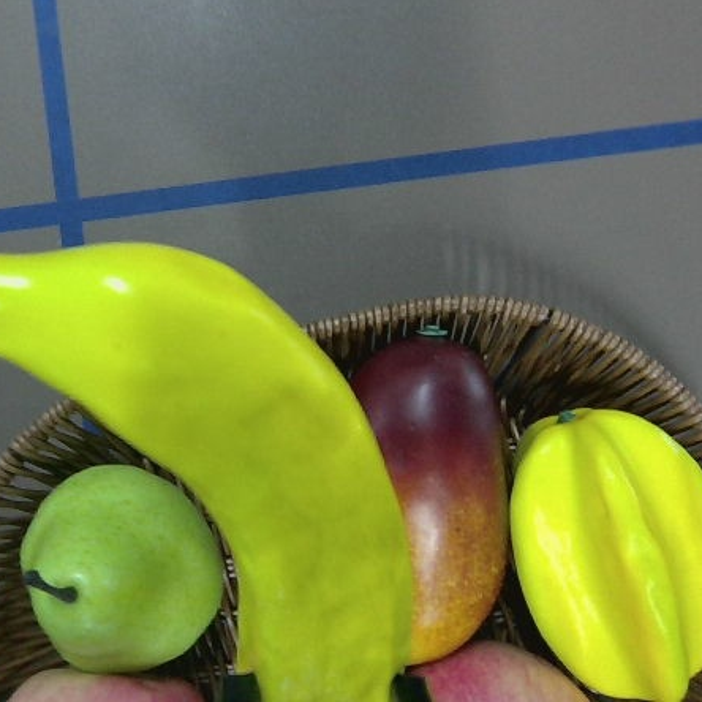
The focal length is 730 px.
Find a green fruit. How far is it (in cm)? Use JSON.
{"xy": [120, 555], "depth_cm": 24.4}
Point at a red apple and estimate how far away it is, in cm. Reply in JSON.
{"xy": [486, 671], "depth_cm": 24.5}
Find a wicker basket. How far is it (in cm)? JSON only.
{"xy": [549, 361], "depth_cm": 27.1}
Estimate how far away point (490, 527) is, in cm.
24.6
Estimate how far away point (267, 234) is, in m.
0.312
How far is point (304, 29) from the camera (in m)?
0.307
